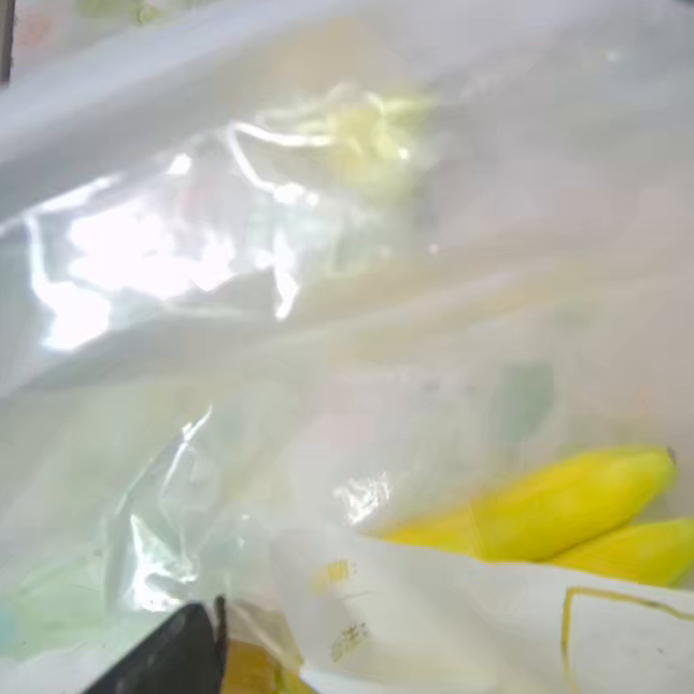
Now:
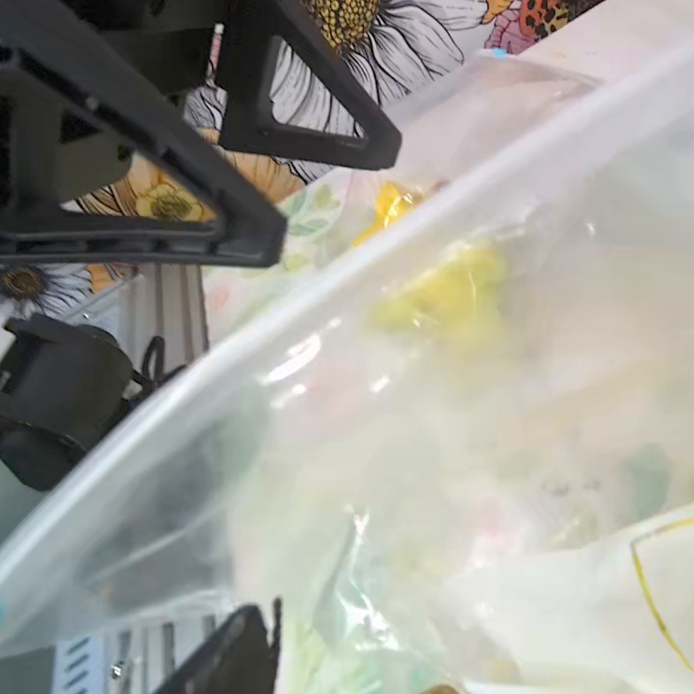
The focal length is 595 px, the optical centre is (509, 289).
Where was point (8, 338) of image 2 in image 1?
moved
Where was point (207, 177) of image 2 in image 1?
moved
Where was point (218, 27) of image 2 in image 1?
out of view
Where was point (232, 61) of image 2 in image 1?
out of view
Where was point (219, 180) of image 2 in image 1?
moved
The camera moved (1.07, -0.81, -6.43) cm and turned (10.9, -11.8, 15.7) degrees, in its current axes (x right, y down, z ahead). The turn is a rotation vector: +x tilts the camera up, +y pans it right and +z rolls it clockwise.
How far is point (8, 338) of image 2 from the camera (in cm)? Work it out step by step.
Match in image 1: it moved, so can't triangulate
Estimated depth ≈ 36.3 cm
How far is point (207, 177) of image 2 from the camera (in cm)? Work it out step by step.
Match in image 1: it moved, so can't triangulate
Estimated depth ≈ 15.1 cm
